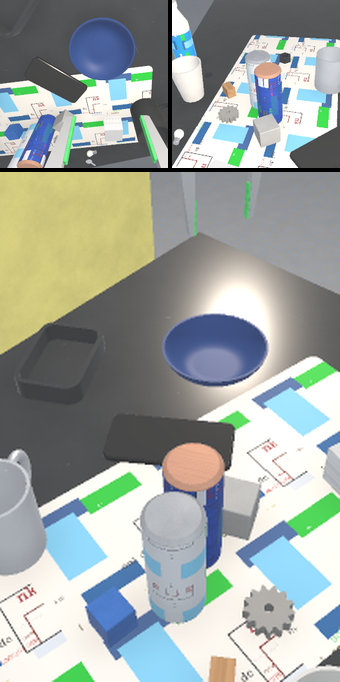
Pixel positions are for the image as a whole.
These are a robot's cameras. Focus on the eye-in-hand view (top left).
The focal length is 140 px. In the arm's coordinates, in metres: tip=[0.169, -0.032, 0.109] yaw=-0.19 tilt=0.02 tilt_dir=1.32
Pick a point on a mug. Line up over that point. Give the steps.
Mug: pixel (156, 117)
Where the gripper would land: (103, 48)
Offset right in the image ≈ 0.122 m
Offset up in the image ≈ -0.146 m
Image right, in the arm's axes = (cos(yaw), sin(yaw)) = (cos(-0.19), sin(-0.19)) = (0.982, -0.189)
Image up, in the arm's axes = (-sin(yaw), cos(yaw)) = (0.189, 0.982)
Move = offset right * image right + offset up * image up = 0.122 * (0.982, -0.189) + (-0.146) * (0.189, 0.982) = (0.092, -0.166) m
Goal = tip + move = (0.169, -0.032) + (0.092, -0.166) = (0.261, -0.198) m
Distance to move = sqrt(0.092^2 + (-0.166)^2) = 0.190 m
Already lined up (within 0.02 m)? 0.190 >= 0.02, so no
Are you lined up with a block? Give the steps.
Block: pixel (113, 128)
Where the gripper would land: (103, 48)
Offset right in the image ≈ 0.025 m
Offset up in the image ≈ -0.211 m
Image right, in the arm's axes = (cos(yaw), sin(yaw)) = (cos(-0.19), sin(-0.19)) = (0.982, -0.189)
Image up, in the arm's axes = (-sin(yaw), cos(yaw)) = (0.189, 0.982)
Move = offset right * image right + offset up * image up = 0.025 * (0.982, -0.189) + (-0.211) * (0.189, 0.982) = (-0.015, -0.212) m
Goal = tip + move = (0.169, -0.032) + (-0.015, -0.212) = (0.154, -0.244) m
Distance to move = sqrt((-0.015)^2 + (-0.212)^2) = 0.213 m
Lined up (within 0.02 m)? 0.213 >= 0.02, so no
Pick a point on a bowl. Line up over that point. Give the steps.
Bowl: pixel (102, 48)
Where the gripper would land: (103, 48)
Offset right in the image ≈ -0.003 m
Offset up in the image ≈ -0.001 m
Image right, in the arm's axes = (cos(yaw), sin(yaw)) = (cos(-0.19), sin(-0.19)) = (0.982, -0.189)
Image up, in the arm's axes = (-sin(yaw), cos(yaw)) = (0.189, 0.982)
Move = offset right * image right + offset up * image up = -0.003 * (0.982, -0.189) + (-0.001) * (0.189, 0.982) = (-0.003, 0.000) m
Goal = tip + move = (0.169, -0.032) + (-0.003, 0.000) = (0.166, -0.032) m
Distance to move = sqrt((-0.003)^2 + 0.000^2) = 0.003 m
Already lined up (within 0.02 m)? 0.003 < 0.02, so yes
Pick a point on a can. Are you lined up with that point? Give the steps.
Can: pixel (37, 146)
Where the gripper would land: (103, 48)
Offset right in the image ≈ -0.152 m
Offset up in the image ≈ -0.198 m
Image right, in the arm's axes = (cos(yaw), sin(yaw)) = (cos(-0.19), sin(-0.19)) = (0.982, -0.189)
Image up, in the arm's axes = (-sin(yaw), cos(yaw)) = (0.189, 0.982)
Move = offset right * image right + offset up * image up = -0.152 * (0.982, -0.189) + (-0.198) * (0.189, 0.982) = (-0.187, -0.166) m
Goal = tip + move = (0.169, -0.032) + (-0.187, -0.166) = (-0.018, -0.198) m
Distance to move = sqrt((-0.187)^2 + (-0.166)^2) = 0.250 m
Lined up (within 0.02 m)? 0.250 >= 0.02, so no
